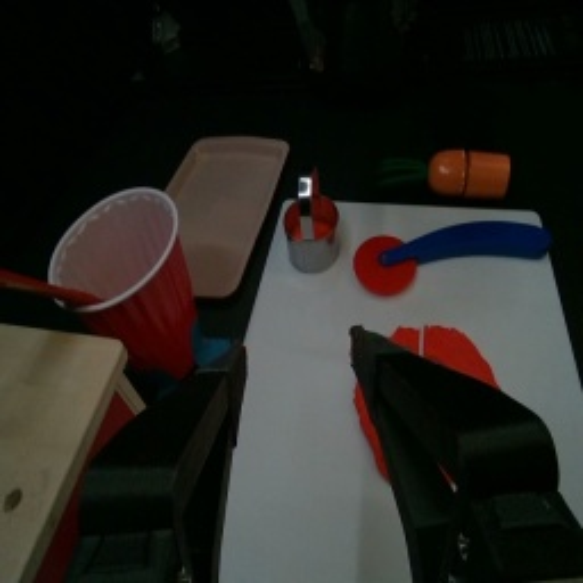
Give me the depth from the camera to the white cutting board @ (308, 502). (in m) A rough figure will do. 0.23 meters
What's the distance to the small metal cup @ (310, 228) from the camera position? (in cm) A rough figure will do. 30 centimeters
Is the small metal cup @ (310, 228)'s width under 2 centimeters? no
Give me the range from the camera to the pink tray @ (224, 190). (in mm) 407 millimeters
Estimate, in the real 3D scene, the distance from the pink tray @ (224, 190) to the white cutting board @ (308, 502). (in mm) 274 millimeters
